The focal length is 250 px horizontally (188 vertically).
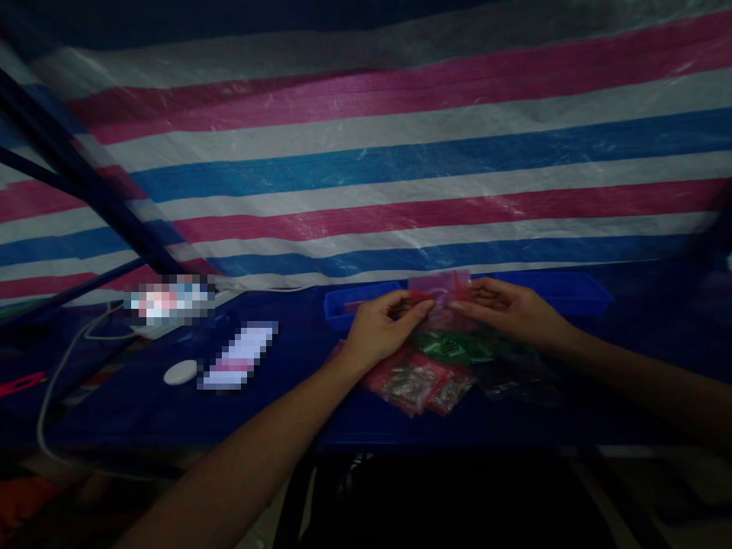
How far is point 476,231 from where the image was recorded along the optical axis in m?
0.551

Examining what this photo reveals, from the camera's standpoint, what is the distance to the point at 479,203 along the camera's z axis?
0.512 meters

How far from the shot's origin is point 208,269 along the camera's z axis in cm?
63.9

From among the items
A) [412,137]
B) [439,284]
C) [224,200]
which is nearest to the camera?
[439,284]

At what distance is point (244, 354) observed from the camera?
0.426 m

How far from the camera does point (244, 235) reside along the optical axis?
563 millimetres

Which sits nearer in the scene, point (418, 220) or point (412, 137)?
point (412, 137)

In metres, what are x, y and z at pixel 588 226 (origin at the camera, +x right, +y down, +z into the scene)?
(0.467, -0.134, 0.524)

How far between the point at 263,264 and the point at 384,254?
312 mm

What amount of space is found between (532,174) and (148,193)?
0.750m

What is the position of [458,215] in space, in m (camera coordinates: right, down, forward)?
(0.196, -0.164, 0.526)

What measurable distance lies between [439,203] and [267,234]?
374mm

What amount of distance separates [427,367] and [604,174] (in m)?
0.548

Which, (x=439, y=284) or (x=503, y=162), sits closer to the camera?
(x=439, y=284)

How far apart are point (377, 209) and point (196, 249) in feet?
1.499

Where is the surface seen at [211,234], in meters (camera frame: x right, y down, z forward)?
(-0.361, -0.124, 0.583)

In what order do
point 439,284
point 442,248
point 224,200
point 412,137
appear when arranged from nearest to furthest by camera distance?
1. point 439,284
2. point 412,137
3. point 224,200
4. point 442,248

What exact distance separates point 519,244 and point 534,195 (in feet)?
0.450

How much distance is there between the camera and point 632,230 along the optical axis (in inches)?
20.25

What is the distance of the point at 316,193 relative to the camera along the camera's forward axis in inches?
19.38

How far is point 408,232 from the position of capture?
1.793 ft

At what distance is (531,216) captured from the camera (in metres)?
0.525
